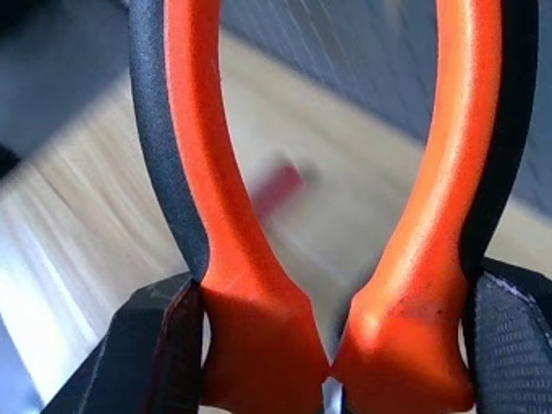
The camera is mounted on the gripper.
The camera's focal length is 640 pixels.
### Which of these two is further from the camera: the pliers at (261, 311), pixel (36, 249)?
pixel (36, 249)

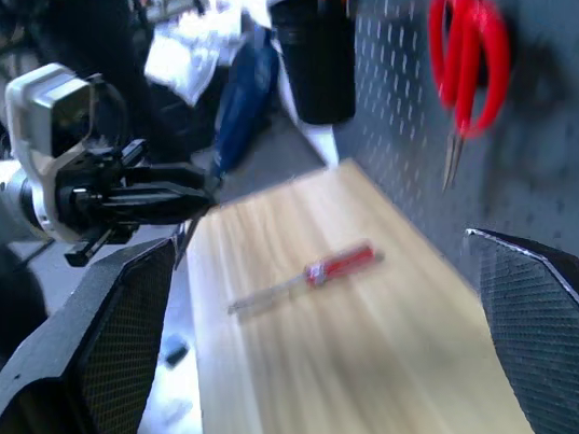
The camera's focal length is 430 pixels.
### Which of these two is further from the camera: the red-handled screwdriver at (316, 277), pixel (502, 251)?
the red-handled screwdriver at (316, 277)

